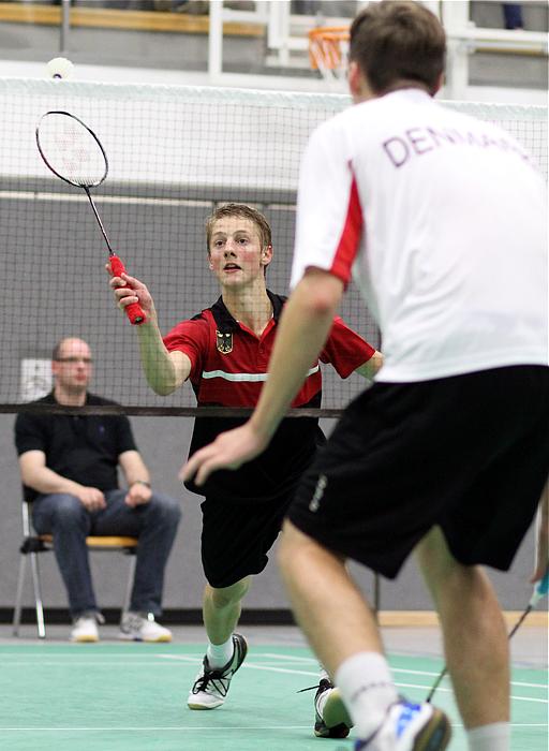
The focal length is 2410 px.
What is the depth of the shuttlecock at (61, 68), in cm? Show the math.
Edge pixels: (46, 68), (73, 68)
Actual size ≈ 13.4 cm
Size in the image = 73 - 46 = 27 px
Distance = focal length * actual size / size in the image = 2410 * 13.4 / 27 = 1196.1 cm
